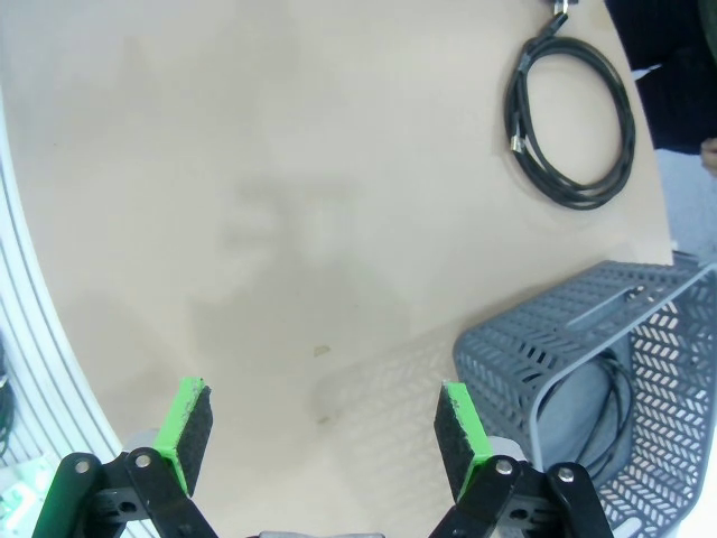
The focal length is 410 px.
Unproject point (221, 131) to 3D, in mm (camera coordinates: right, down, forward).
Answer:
(-97, -104, 265)

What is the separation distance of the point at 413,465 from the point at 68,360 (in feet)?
1.33

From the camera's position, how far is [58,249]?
0.25 m

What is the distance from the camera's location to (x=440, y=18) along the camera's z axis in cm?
28.4

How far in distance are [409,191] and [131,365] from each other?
0.25 meters

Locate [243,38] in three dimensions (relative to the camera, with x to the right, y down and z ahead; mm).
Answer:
(-85, -177, 257)

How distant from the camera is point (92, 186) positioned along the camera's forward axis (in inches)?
9.80

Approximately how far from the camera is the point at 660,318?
316mm

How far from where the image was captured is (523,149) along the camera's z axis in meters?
0.30

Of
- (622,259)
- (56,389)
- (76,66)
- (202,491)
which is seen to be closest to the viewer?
(76,66)

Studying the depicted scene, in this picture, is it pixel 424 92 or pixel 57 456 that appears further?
pixel 57 456

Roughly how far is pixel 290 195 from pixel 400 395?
17.9 cm

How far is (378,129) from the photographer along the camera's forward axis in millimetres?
288

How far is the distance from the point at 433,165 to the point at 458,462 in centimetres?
24.4

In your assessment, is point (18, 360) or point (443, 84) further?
point (18, 360)

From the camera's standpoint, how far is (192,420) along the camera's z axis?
0.11 m

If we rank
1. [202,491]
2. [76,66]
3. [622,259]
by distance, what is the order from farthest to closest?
1. [622,259]
2. [202,491]
3. [76,66]

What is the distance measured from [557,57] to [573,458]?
1.361 ft

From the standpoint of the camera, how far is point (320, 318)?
299 millimetres

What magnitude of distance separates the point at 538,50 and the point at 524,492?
34.8cm

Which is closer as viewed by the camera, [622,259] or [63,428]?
[622,259]

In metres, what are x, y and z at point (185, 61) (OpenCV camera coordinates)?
(-0.127, -0.159, 0.250)

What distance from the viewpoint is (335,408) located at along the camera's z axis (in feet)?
1.02
